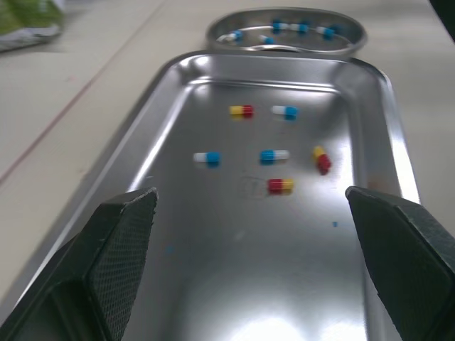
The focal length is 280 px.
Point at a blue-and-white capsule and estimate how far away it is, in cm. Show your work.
Pixel: (289, 113)
Edges: (271, 111), (297, 113)
Size in the image = sqrt((297 - 271)^2 + (113 - 111)^2) = 26 px
Physical size ≈ 2.3 cm
Depth = focal length * physical size / size in the image = 280 * 2.3 / 26 = 24.8 cm
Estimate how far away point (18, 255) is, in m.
0.173
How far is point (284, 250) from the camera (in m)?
0.167
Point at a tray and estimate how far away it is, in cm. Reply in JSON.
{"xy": [254, 23], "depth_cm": 36.3}
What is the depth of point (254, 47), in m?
0.332
